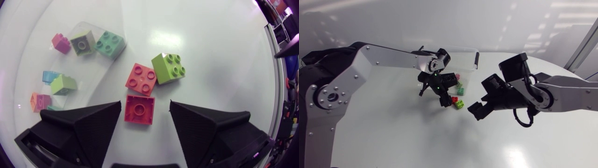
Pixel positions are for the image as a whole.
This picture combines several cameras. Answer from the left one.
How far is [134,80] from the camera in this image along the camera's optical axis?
124mm

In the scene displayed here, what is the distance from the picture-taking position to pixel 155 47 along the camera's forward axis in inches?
6.00

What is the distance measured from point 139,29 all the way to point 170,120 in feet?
0.477

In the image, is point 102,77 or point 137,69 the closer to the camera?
point 137,69

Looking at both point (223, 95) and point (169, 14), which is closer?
point (223, 95)

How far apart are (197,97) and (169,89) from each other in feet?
0.137

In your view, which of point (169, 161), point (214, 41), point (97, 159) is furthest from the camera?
point (214, 41)

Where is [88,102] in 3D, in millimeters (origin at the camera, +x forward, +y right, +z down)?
(141, -86, 40)

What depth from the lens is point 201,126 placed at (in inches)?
2.03

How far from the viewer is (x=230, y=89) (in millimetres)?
132

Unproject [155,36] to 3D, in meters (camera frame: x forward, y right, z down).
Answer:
(0.156, 0.017, -0.061)

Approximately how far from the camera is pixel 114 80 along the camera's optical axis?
0.477 feet

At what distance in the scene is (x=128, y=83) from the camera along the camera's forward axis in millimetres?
124

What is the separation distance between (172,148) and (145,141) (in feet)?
0.130

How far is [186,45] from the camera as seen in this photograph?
0.495ft

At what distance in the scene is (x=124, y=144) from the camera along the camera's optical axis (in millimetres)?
126

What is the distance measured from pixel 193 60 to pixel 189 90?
0.044 metres

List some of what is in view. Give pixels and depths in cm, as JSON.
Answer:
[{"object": "lime-green square brick", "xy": [168, 68], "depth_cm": 11.1}, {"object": "coral square brick", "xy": [141, 79], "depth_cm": 12.4}, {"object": "red square duplo brick", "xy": [139, 109], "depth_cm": 11.9}]
